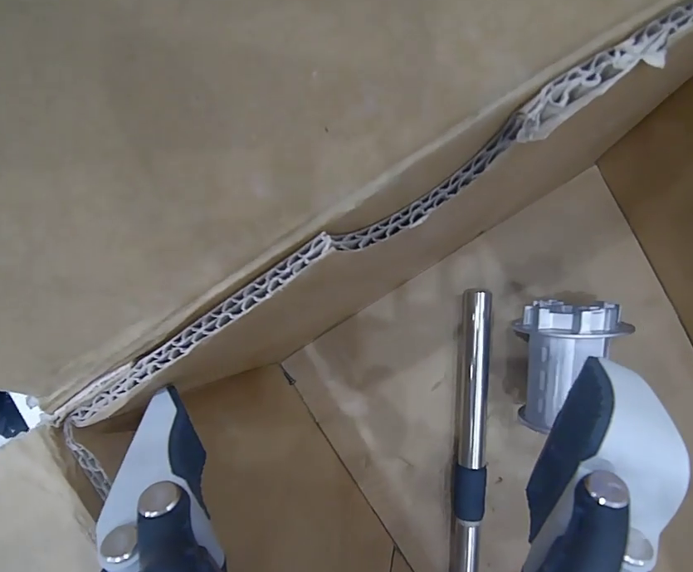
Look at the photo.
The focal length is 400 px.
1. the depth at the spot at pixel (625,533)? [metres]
Approximately 0.059 m.
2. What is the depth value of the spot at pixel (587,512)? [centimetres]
Approximately 6.2 cm.
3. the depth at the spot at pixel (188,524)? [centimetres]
Approximately 7.8 cm.
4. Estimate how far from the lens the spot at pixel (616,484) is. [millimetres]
Approximately 64 mm.
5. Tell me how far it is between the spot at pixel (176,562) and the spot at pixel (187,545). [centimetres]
Approximately 0.4 cm.
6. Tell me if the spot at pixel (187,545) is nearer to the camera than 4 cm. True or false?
False.
